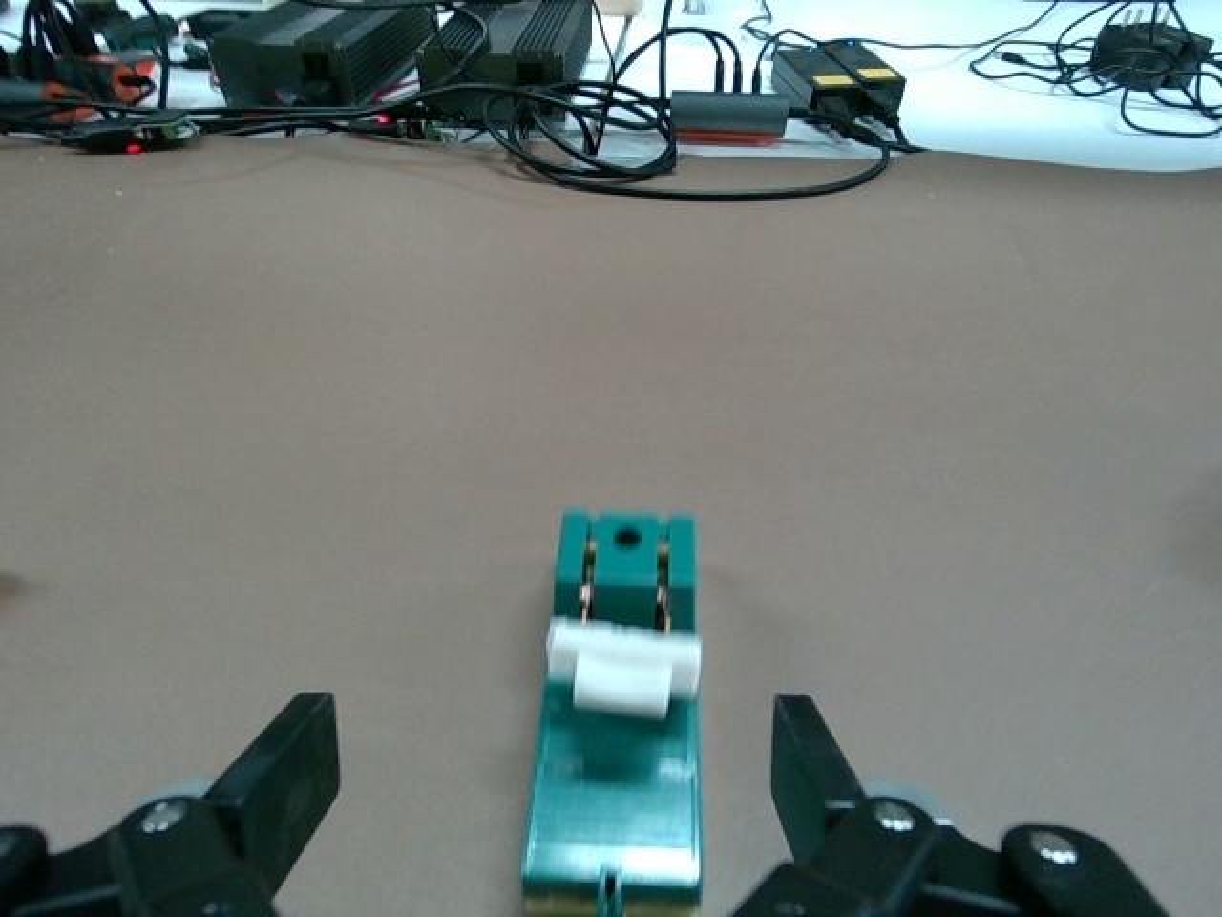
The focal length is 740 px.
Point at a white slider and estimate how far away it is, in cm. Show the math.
Position in the image: (625, 669)
Endpoints: (549, 659), (698, 680)
Size in the image = √((698 − 549)² + (680 − 659)²) = 150 px
True size ≈ 3.7 cm
Depth = focal length × true size / size in the image = 740 × 3.7 / 150 = 18.3 cm
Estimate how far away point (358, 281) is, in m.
0.423
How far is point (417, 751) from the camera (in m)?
0.222
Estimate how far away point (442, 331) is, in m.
0.385
